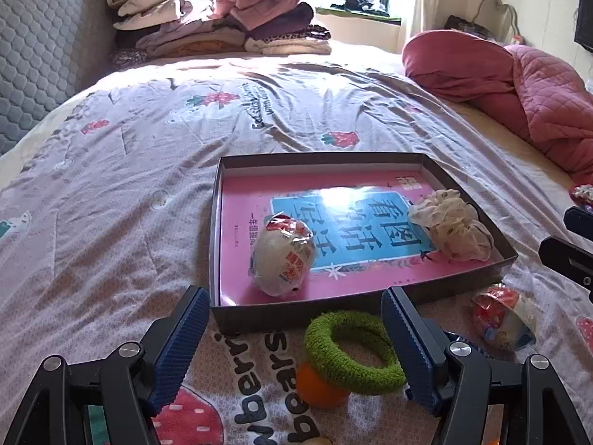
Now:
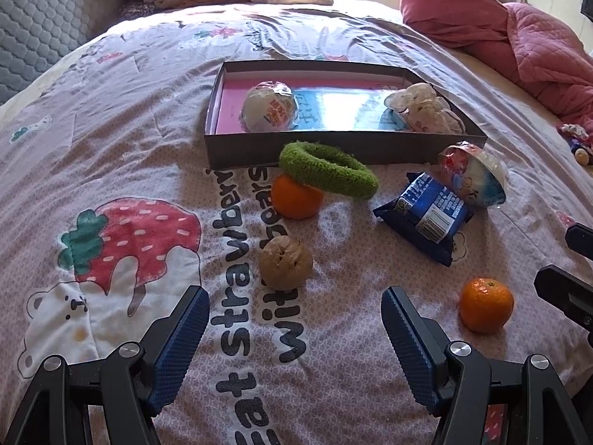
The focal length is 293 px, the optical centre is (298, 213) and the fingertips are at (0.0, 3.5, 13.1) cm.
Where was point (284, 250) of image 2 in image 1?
out of view
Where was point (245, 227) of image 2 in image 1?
[270, 421]
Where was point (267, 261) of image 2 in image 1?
out of view
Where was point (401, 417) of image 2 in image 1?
out of view
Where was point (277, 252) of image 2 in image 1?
out of view
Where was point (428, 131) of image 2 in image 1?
[459, 257]
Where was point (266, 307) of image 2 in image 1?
out of view
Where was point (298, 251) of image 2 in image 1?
out of view
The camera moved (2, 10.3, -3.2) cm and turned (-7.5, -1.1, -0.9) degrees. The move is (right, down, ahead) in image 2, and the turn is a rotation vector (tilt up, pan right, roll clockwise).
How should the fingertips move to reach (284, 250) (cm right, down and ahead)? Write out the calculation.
In image 1: out of view, so can't triangulate
Depth ~ 17.1 cm
Right of the camera = (x - centre x) * depth / focal length = (284 - 298) * 17.1 / 293 = -0.8 cm
Down from the camera = (y - centre y) * depth / focal length = (250 - 213) * 17.1 / 293 = 2.2 cm
From the fingertips = (right, down, depth) - fingertips = (-0.8, 2.2, 17.1) - (0.0, 3.5, 13.1) = (-0.8, -1.3, 4.0) cm
Would the fingertips close on that exact spot? no
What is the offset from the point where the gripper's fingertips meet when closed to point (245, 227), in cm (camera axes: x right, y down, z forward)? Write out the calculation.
In image 1: (270, 421)
Lens distortion: too large to triangulate
Depth ~ 20.4 cm
Right of the camera = (x - centre x) * depth / focal length = (245 - 298) * 20.4 / 293 = -3.7 cm
Down from the camera = (y - centre y) * depth / focal length = (227 - 213) * 20.4 / 293 = 1.0 cm
From the fingertips = (right, down, depth) - fingertips = (-3.7, 1.0, 20.4) - (0.0, 3.5, 13.1) = (-3.7, -2.5, 7.3) cm
Would the fingertips close on that exact spot? no
